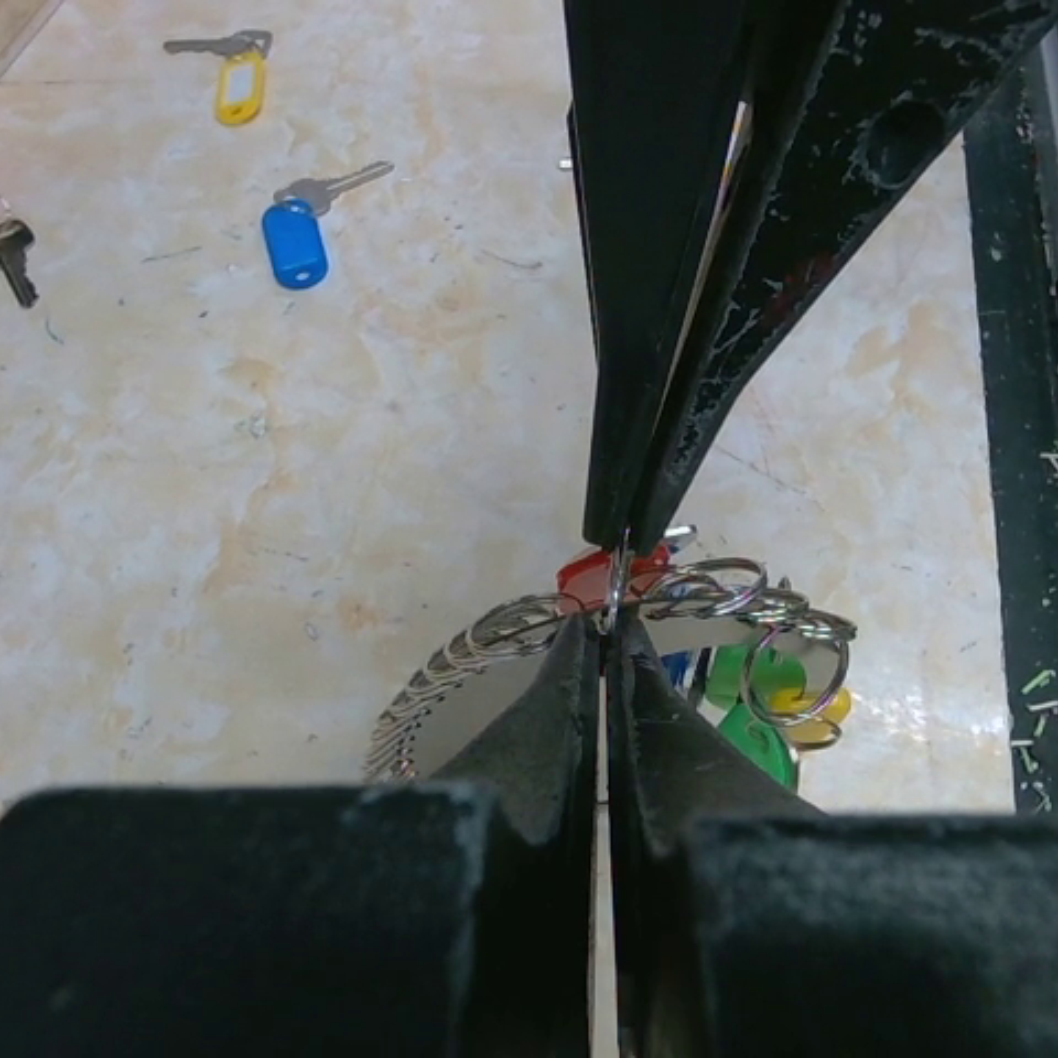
The blue tag is roughly 0.022 m across.
In the real scene, the yellow key near (245, 71) and the blue tag near (289, 225) are separated by 0.119 m, point to point.
Judging by eye, the blue tag is 0.355 m from the camera.
